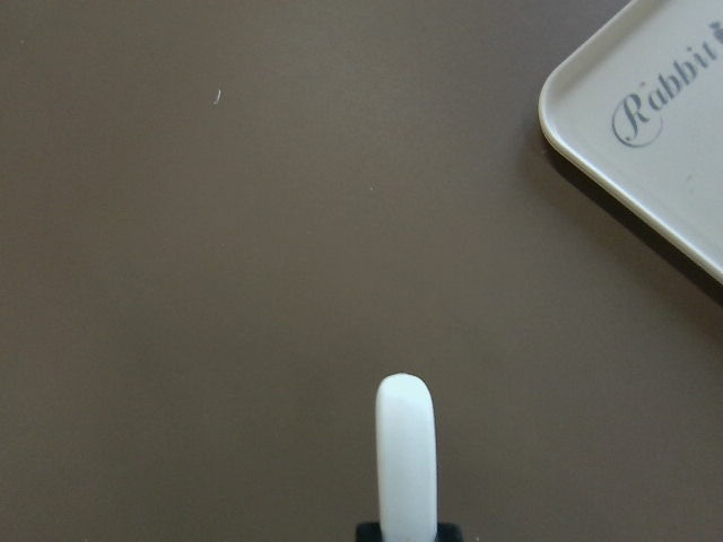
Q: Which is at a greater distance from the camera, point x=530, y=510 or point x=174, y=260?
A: point x=174, y=260
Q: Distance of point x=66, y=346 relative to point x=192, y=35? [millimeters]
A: 222 millimeters
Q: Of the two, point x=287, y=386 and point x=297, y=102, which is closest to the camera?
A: point x=287, y=386
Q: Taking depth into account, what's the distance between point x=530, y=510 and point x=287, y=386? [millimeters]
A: 134 millimeters
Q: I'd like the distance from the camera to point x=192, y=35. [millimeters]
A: 361 millimeters
